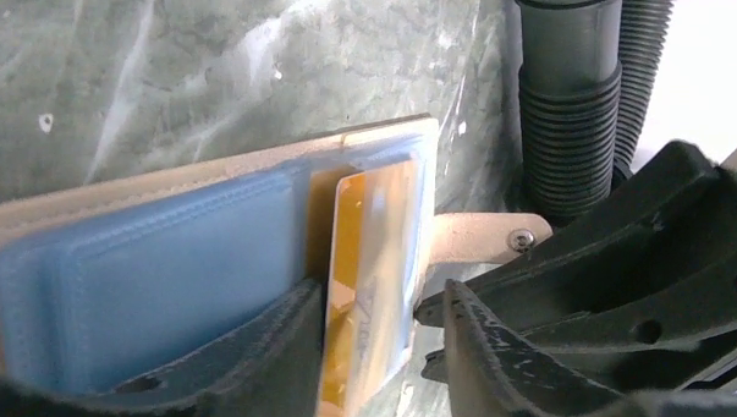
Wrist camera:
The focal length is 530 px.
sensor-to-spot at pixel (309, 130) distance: 14.0 cm
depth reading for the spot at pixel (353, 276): 15.7 cm
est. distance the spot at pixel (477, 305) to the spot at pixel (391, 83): 8.2 cm
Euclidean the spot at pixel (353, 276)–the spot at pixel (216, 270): 5.2 cm
